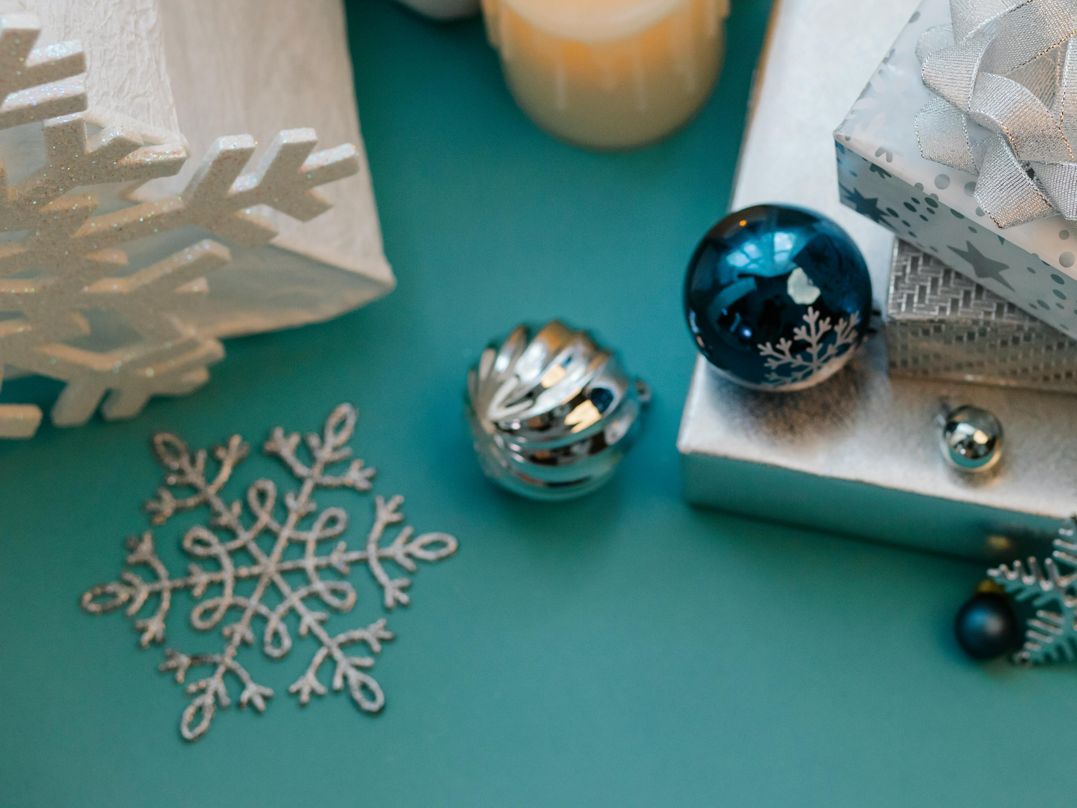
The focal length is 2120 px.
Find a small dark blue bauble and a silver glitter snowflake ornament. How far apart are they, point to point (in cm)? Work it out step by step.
Small dark blue bauble: at (776, 297), depth ≈ 60.1 cm
Silver glitter snowflake ornament: at (267, 570), depth ≈ 66.0 cm
Gap across the image ≈ 18.1 cm
Depth gap = 66.0 − 60.1 = 5.9 cm
Total distance = √(gap across the image² + depth gap²) = √(18.1² + 5.9²) = 19.0 cm
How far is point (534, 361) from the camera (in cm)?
62.9
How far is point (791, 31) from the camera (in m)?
0.69
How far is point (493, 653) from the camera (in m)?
0.66
